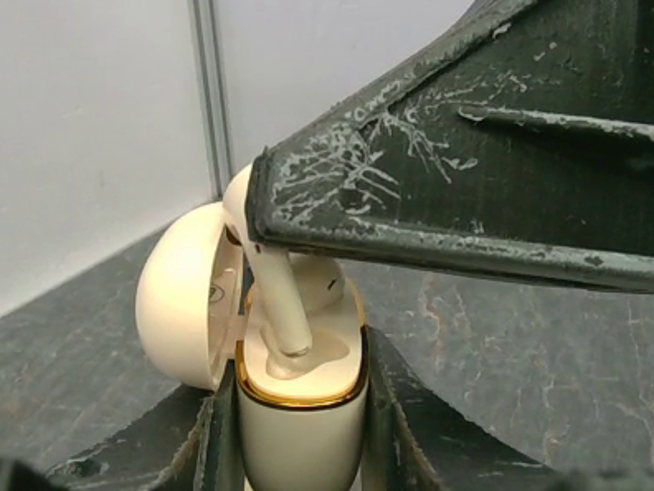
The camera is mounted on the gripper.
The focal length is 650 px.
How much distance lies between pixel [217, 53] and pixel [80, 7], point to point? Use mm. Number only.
220
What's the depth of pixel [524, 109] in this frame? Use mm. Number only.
107
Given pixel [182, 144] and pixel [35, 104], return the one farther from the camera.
pixel [182, 144]
